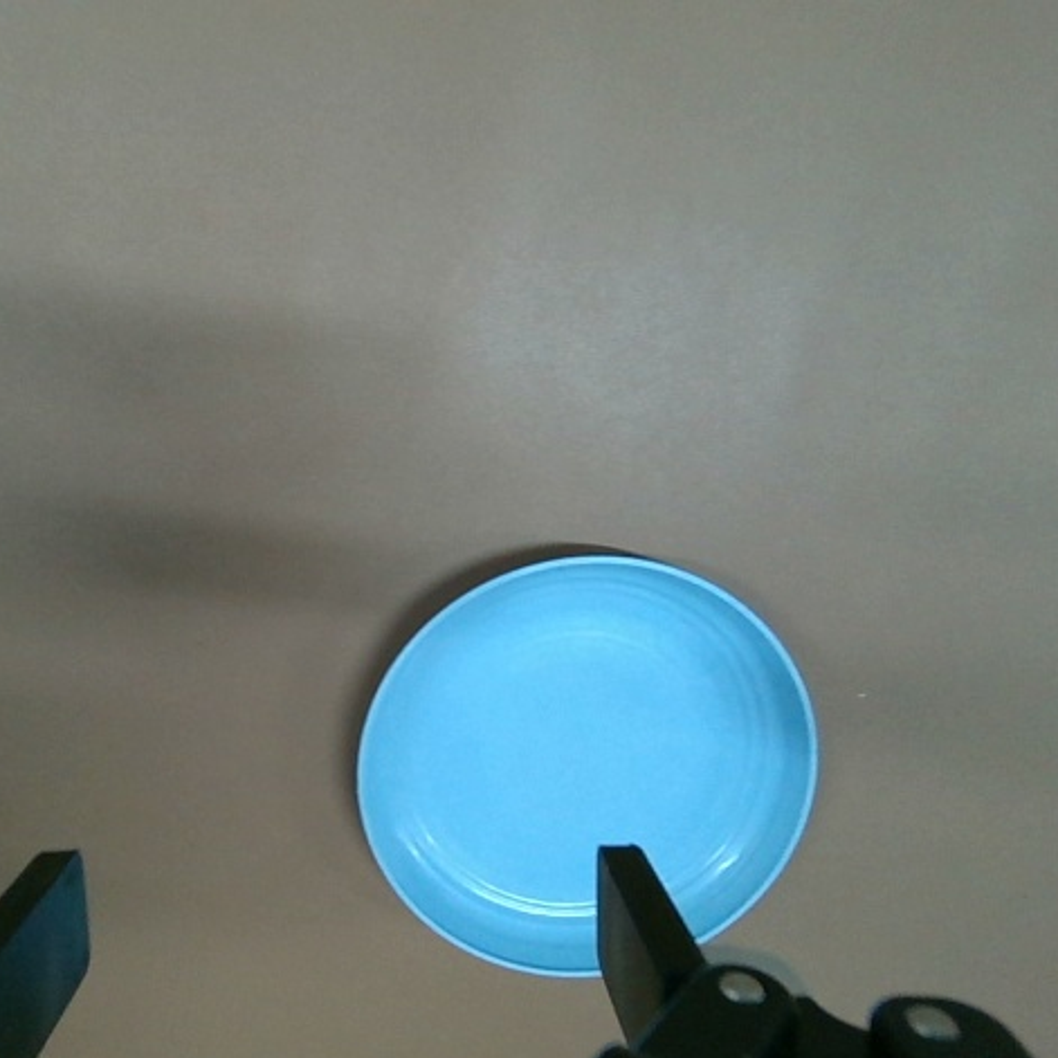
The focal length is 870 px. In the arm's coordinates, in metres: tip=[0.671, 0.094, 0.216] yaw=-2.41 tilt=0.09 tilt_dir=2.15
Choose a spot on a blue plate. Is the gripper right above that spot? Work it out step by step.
Blue plate: at (587, 767)
Going straight down, the gripper lands at: (377, 575)
Gap right in the picture ≈ 0.094 m
Gap up in the picture ≈ -0.090 m
Picture right, in the arm's axes = (cos(yaw), sin(yaw)) = (cos(-2.41), sin(-2.41)) = (-0.744, -0.668)
Picture up, in the arm's axes = (-sin(yaw), cos(yaw)) = (0.668, -0.744)
Move = gap right × picture right + gap up × picture up = 0.094 × (-0.744, -0.668) + (-0.090) × (0.668, -0.744) = (-0.130, 0.004) m
New position = tip + move = (0.671, 0.094) + (-0.130, 0.004) = (0.541, 0.098) m
Distance to move = √((-0.130)² + 0.004²) = 0.130 m
Lined up (within 0.02 m)? 0.130 ≥ 0.02, so no
